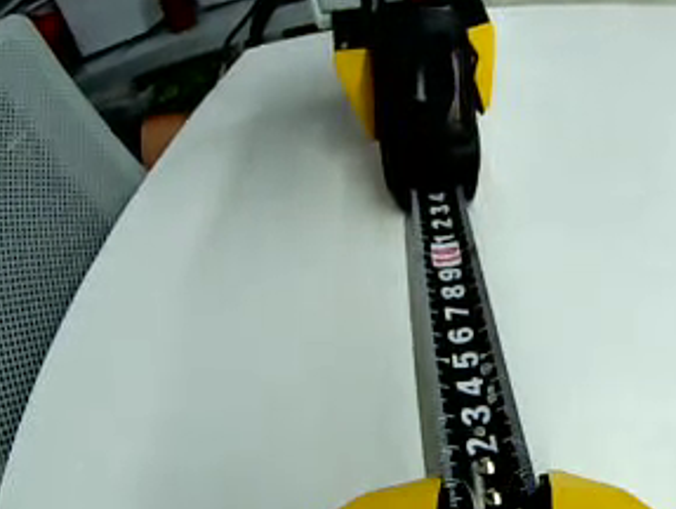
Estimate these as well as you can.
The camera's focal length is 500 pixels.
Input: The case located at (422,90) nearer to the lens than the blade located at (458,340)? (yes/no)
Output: No
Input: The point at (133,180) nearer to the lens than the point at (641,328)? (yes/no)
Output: No
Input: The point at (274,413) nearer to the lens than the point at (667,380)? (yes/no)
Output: No
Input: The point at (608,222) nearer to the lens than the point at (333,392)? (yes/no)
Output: No
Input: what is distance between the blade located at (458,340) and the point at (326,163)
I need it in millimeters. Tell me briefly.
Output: The distance separating the blade located at (458,340) and the point at (326,163) is roughly 170 millimeters.
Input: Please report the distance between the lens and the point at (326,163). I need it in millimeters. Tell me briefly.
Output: The point at (326,163) has a depth from the camera of 297 millimeters.
